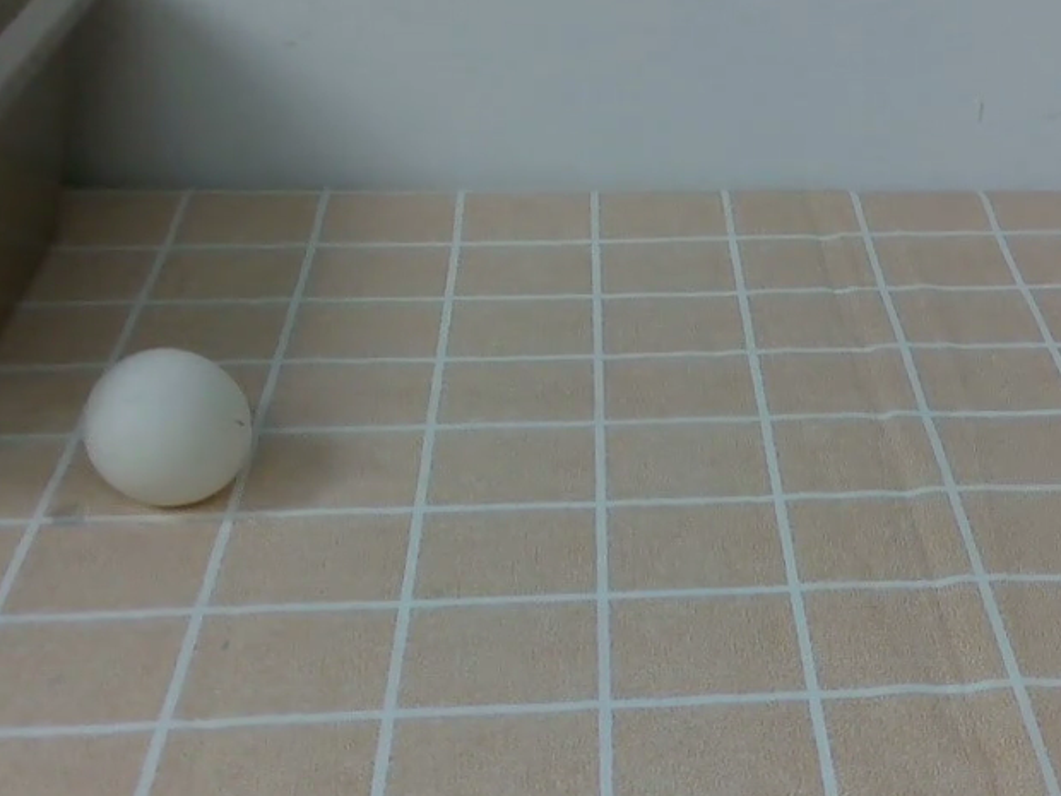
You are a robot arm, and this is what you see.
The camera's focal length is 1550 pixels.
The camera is 24.7 cm above the counter.
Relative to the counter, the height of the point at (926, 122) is 2.5 cm.
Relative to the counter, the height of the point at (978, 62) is 4.7 cm.
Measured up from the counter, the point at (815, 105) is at 3.1 cm.
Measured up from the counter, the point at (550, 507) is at 0.0 cm.
